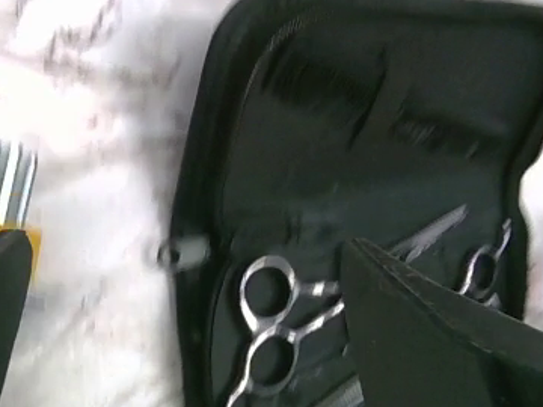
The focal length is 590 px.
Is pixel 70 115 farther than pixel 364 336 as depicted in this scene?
Yes

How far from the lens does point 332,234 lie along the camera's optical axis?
9.94 inches

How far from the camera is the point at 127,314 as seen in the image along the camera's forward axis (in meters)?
0.20

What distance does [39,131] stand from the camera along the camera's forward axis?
0.593 ft

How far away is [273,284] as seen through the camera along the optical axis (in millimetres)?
232

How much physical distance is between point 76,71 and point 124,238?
0.06m

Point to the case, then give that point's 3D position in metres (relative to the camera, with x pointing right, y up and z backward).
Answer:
(382, 110), at (0.045, 0.038, -0.247)

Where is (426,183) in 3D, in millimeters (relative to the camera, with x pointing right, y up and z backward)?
(73, 10, -290)

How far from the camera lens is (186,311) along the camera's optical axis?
0.698 feet

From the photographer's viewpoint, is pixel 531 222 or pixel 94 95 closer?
pixel 94 95

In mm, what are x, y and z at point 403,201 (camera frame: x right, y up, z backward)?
(60, 1, -281)

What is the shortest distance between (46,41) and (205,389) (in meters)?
0.13

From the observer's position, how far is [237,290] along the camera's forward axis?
22.0cm

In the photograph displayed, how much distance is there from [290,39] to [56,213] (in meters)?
0.09

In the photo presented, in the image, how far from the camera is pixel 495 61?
0.27m

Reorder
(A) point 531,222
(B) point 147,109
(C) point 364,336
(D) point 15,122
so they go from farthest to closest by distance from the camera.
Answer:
(A) point 531,222, (B) point 147,109, (D) point 15,122, (C) point 364,336

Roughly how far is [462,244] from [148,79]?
188 millimetres

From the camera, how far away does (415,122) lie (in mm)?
264
